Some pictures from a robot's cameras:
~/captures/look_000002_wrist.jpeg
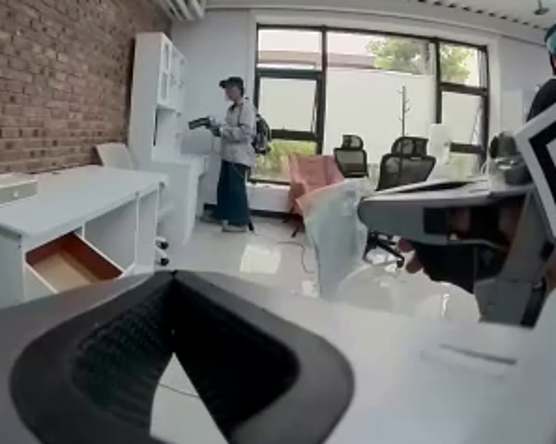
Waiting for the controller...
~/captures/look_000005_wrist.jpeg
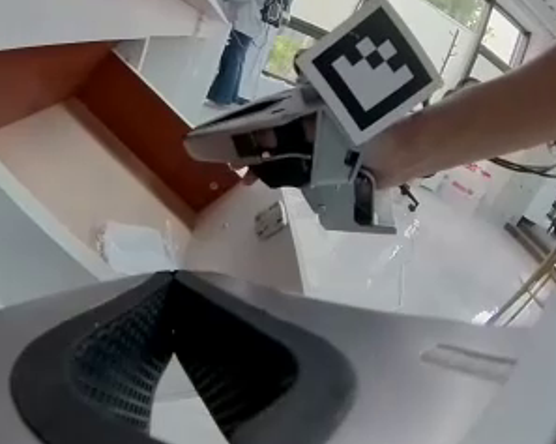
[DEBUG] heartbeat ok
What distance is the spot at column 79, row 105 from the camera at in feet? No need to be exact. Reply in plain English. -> The z-distance from the camera to the spot at column 79, row 105 is 1 ft.
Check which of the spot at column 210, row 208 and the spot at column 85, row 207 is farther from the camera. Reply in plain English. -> Of the spot at column 210, row 208 and the spot at column 85, row 207, the more distant from the viewpoint is the spot at column 210, row 208.
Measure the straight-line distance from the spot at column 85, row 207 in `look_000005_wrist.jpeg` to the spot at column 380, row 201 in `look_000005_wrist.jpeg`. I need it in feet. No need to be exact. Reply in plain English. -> The spot at column 85, row 207 in `look_000005_wrist.jpeg` and the spot at column 380, row 201 in `look_000005_wrist.jpeg` are 1 ft apart.
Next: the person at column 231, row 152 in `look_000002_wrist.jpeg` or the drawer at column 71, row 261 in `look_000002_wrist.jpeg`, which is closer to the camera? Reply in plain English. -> Depth-wise, of the person at column 231, row 152 in `look_000002_wrist.jpeg` and the drawer at column 71, row 261 in `look_000002_wrist.jpeg`, the nearer is the drawer.
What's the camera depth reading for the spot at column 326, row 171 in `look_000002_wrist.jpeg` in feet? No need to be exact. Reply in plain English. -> From the lens, the spot at column 326, row 171 in `look_000002_wrist.jpeg` is about 12 ft away.
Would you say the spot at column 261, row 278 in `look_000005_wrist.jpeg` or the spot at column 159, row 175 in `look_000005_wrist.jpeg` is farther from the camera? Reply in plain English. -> Between the spot at column 261, row 278 in `look_000005_wrist.jpeg` and the spot at column 159, row 175 in `look_000005_wrist.jpeg`, the more distant from the lens is the spot at column 159, row 175 in `look_000005_wrist.jpeg`.
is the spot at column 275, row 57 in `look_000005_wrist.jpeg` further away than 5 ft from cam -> yes
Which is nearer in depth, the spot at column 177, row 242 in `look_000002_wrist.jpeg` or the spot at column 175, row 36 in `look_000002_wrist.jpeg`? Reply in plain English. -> Looking at the spot at column 177, row 242 in `look_000002_wrist.jpeg` and the spot at column 175, row 36 in `look_000002_wrist.jpeg`, the camera sits closer to the spot at column 177, row 242 in `look_000002_wrist.jpeg`.
